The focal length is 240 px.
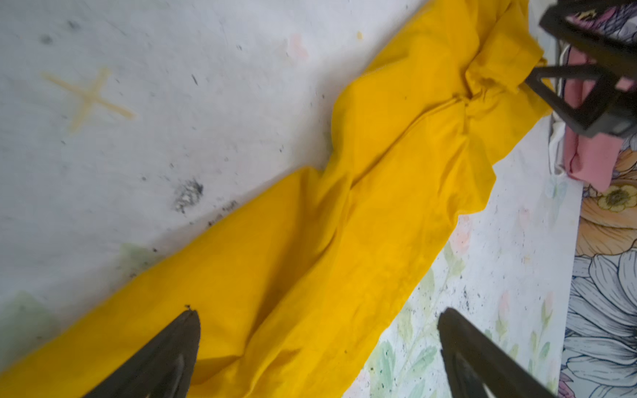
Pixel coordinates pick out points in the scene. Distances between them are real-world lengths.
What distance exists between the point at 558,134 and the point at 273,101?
0.501m

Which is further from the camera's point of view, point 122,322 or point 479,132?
point 479,132

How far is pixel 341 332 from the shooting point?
0.199 meters

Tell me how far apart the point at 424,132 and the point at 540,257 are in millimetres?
372

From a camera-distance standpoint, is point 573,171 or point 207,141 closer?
point 207,141

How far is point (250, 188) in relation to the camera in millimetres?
155

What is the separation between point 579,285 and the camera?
1.873 feet

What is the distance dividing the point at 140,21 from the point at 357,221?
0.171 metres

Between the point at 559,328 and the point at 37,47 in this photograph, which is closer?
the point at 37,47

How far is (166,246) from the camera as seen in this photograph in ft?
0.439

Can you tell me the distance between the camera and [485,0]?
0.269m

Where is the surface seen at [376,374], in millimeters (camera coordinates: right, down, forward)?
(52, 147, 229)

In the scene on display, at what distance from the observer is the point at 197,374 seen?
0.481ft

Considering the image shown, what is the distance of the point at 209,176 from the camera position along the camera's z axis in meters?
0.142

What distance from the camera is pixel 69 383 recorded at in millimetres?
107

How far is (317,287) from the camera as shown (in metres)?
0.157

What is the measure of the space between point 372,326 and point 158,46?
23.5cm

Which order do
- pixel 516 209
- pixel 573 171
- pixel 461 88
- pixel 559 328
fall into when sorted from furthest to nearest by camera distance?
pixel 559 328 → pixel 573 171 → pixel 516 209 → pixel 461 88

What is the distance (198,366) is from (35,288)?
0.277 ft

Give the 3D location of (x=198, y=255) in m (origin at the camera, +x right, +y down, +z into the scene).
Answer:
(-0.065, 0.028, 0.136)

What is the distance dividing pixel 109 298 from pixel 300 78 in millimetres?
155

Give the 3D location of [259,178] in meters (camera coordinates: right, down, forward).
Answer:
(-0.038, -0.013, 0.158)

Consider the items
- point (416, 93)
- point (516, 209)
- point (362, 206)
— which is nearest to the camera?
point (362, 206)
